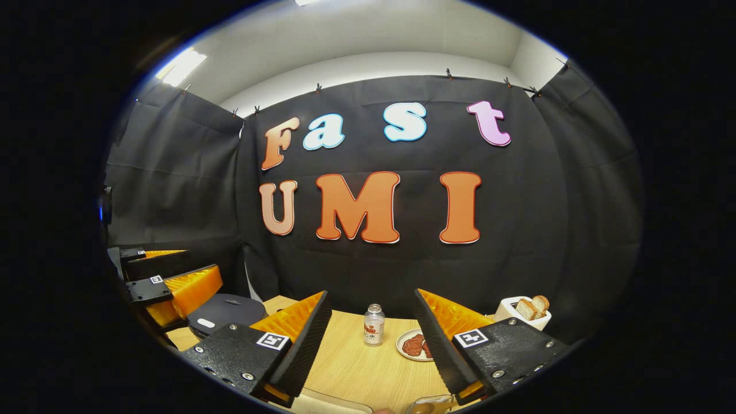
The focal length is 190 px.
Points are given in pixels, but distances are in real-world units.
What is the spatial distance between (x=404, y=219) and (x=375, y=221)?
0.114 m

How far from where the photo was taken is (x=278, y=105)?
898 mm

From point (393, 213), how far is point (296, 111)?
0.841m

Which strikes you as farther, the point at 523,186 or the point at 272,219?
the point at 272,219

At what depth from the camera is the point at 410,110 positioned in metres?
0.692

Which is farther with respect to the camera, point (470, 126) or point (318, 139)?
point (318, 139)

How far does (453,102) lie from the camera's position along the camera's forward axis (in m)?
0.639

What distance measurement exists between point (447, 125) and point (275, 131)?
907 mm

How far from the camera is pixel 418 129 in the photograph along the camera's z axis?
681mm

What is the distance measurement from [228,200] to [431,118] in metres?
1.195

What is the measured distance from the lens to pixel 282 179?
855 millimetres

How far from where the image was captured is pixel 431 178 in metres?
0.662

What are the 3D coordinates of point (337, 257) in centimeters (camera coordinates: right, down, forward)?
(-13.5, 22.6, 75.5)

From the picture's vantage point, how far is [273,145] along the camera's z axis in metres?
0.879

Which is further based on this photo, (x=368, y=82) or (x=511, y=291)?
(x=368, y=82)

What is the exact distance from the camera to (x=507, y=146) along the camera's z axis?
0.575 meters

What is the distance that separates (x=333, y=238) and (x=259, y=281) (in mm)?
658

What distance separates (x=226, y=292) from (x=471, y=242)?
1411 mm

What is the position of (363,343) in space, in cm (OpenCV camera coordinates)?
(-2.1, 49.8, 46.0)

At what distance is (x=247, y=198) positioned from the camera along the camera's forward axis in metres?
0.910

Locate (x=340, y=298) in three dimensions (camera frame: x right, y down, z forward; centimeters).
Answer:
(-13.1, 45.2, 74.7)
